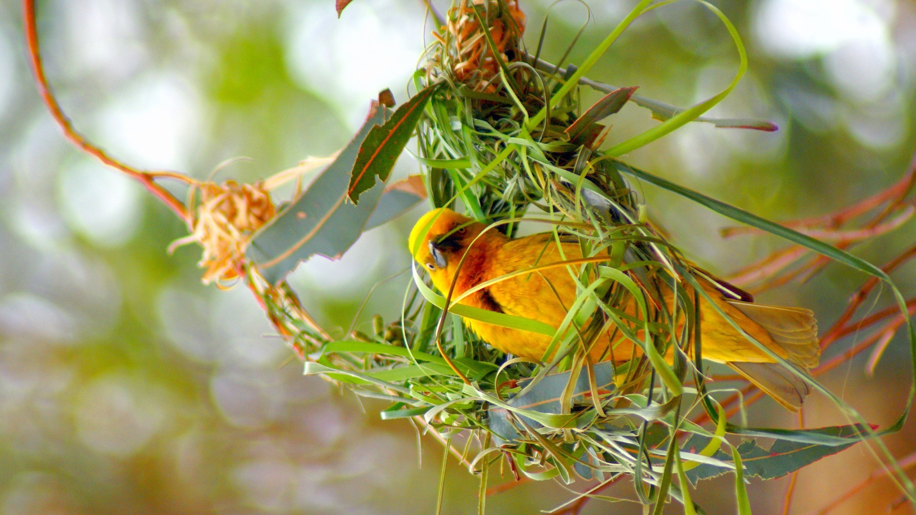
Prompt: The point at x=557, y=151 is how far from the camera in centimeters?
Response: 16.7

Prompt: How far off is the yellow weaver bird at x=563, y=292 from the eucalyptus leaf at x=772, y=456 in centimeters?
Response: 7.7

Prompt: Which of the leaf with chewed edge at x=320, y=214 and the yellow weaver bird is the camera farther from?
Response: leaf with chewed edge

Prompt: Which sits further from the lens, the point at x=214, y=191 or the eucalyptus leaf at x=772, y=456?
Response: point at x=214, y=191

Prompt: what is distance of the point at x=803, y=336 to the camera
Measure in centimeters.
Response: 19.0

